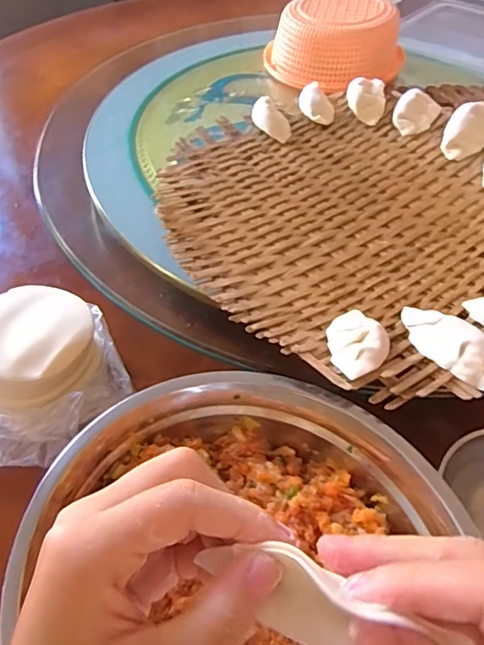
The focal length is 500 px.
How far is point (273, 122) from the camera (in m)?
0.517
